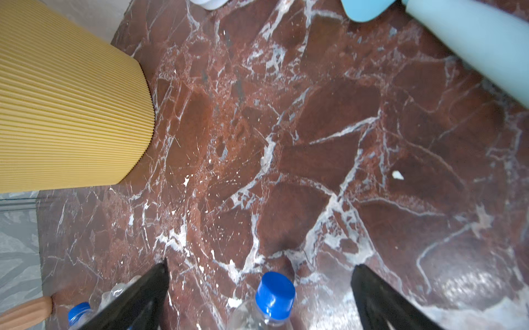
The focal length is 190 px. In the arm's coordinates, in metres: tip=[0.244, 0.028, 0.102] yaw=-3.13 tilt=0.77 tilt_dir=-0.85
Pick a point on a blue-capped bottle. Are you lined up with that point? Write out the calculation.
Blue-capped bottle: at (265, 308)
Going straight down, the gripper lands at: (309, 231)
Error right in the picture ≈ -0.022 m
Error up in the picture ≈ -0.047 m
Picture right, in the arm's axes = (cos(yaw), sin(yaw)) = (cos(-3.13), sin(-3.13)) = (-1.000, -0.012)
Picture up, in the arm's axes = (-sin(yaw), cos(yaw)) = (0.012, -1.000)
Move = error right × picture right + error up × picture up = -0.022 × (-1.000, -0.012) + (-0.047) × (0.012, -1.000) = (0.021, 0.047) m
Goal = tip + move = (0.244, 0.028) + (0.021, 0.047) = (0.265, 0.075) m
Distance to move = √(0.021² + 0.047²) = 0.051 m
Lined up (within 0.02 m)? 0.051 ≥ 0.02, so no
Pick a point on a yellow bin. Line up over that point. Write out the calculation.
Yellow bin: at (78, 111)
Going straight down, the gripper lands at: (309, 231)
Error right in the picture ≈ -0.247 m
Error up in the picture ≈ 0.125 m
Picture right, in the arm's axes = (cos(yaw), sin(yaw)) = (cos(-3.13), sin(-3.13)) = (-1.000, -0.012)
Picture up, in the arm's axes = (-sin(yaw), cos(yaw)) = (0.012, -1.000)
Move = error right × picture right + error up × picture up = -0.247 × (-1.000, -0.012) + 0.125 × (0.012, -1.000) = (0.248, -0.122) m
Goal = tip + move = (0.244, 0.028) + (0.248, -0.122) = (0.492, -0.094) m
Distance to move = √(0.248² + (-0.122)²) = 0.276 m
Lined up to begin with (within 0.02 m)? 0.276 ≥ 0.02, so no
